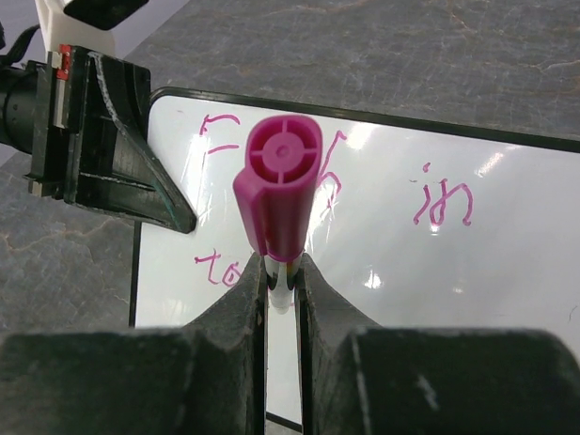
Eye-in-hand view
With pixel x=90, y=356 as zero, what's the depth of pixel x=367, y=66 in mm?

~417mm

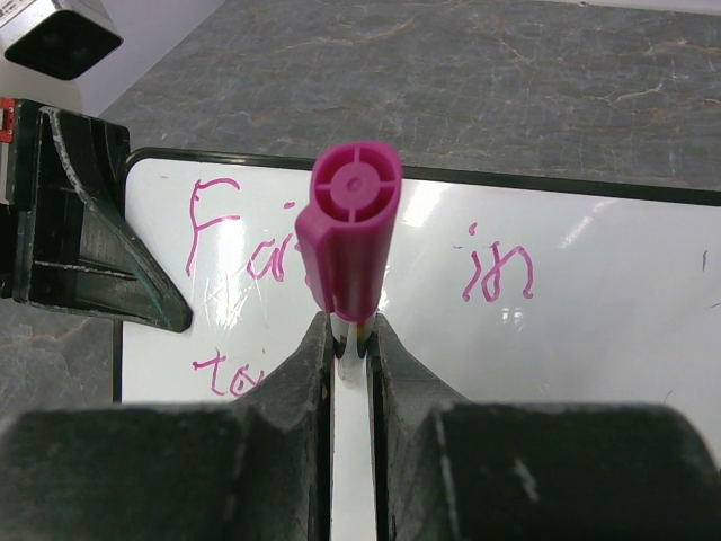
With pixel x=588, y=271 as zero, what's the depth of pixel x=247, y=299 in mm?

~50mm

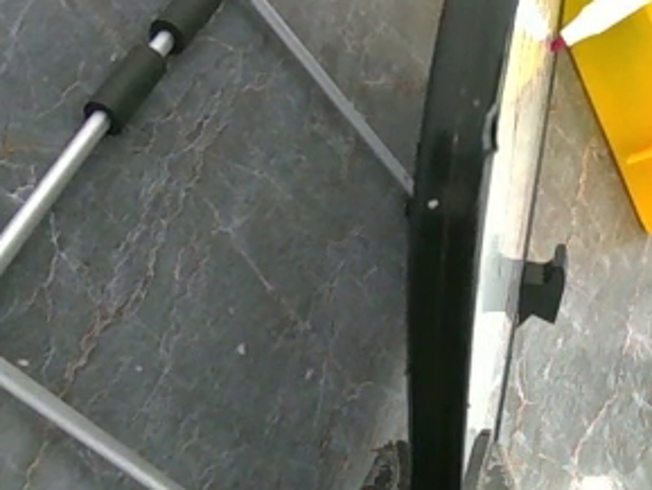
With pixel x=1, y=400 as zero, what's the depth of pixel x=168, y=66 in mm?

~62mm

